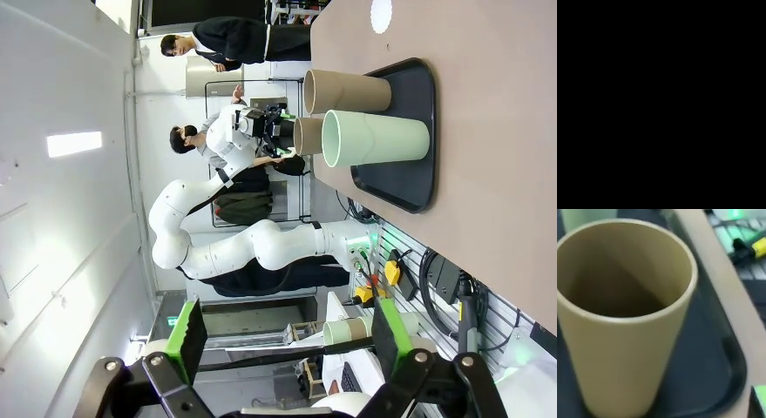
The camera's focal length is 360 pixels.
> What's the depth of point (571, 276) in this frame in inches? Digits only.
9.1
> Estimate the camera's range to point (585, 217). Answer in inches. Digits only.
15.9
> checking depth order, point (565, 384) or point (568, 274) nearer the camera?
point (568, 274)
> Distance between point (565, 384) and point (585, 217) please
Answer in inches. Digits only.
7.8
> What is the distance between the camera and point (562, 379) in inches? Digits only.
12.7
